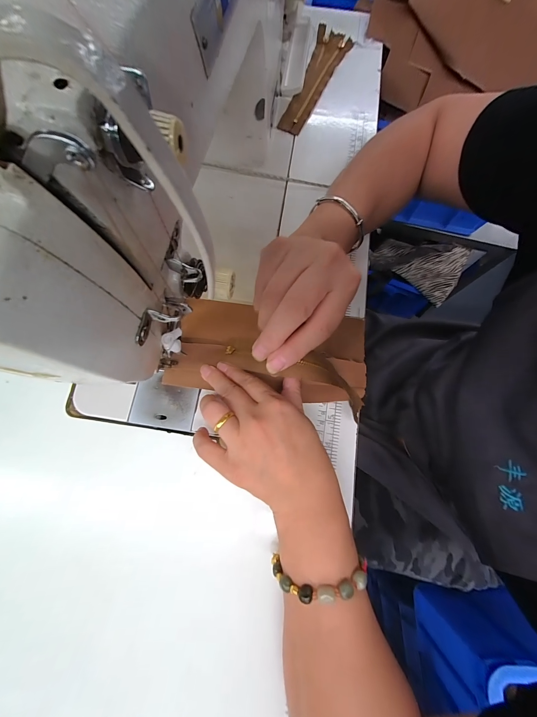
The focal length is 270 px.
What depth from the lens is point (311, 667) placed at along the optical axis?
18.2 cm

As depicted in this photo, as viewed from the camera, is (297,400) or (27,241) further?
(297,400)

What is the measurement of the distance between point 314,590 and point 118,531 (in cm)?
33.2

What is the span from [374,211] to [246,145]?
0.567 ft

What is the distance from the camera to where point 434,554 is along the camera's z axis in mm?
347

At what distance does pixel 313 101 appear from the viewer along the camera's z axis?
372 mm

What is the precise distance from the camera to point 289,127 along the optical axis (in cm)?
37.1

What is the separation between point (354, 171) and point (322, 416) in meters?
0.26

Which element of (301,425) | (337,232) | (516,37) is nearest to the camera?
(301,425)

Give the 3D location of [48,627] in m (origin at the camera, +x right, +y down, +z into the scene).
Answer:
(-0.230, 0.281, 0.280)

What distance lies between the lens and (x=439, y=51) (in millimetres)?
432

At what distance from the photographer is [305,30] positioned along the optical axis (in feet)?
1.04

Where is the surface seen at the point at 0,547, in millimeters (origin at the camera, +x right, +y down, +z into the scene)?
(-317, 223, 316)

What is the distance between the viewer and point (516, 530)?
202mm

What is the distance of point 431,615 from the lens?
469mm

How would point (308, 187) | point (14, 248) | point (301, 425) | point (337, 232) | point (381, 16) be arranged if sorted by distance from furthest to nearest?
1. point (381, 16)
2. point (308, 187)
3. point (337, 232)
4. point (301, 425)
5. point (14, 248)

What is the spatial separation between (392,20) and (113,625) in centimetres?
89.3

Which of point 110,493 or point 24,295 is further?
point 110,493

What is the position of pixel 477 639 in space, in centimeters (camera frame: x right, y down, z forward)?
(30.7, 41.4, 39.4)

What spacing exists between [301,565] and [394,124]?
16.93 inches

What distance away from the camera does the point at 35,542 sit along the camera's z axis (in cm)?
33.6

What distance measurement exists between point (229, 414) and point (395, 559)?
308mm

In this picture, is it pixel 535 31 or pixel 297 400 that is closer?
pixel 297 400
